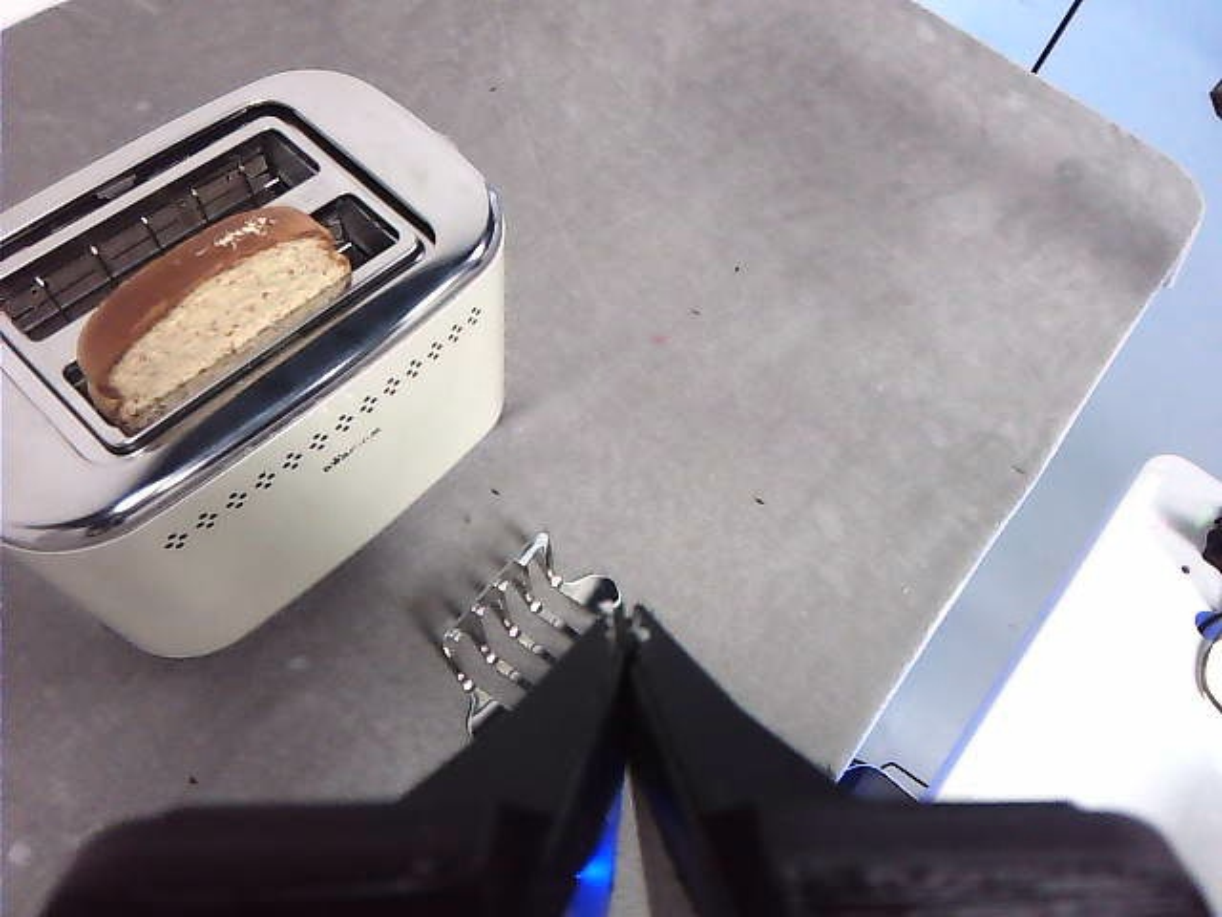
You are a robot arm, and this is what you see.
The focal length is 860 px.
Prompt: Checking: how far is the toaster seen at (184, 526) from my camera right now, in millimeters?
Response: 344

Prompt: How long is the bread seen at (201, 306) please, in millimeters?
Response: 99

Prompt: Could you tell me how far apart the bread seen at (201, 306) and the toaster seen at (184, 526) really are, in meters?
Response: 0.092

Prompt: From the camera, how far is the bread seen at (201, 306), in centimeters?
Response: 30.7

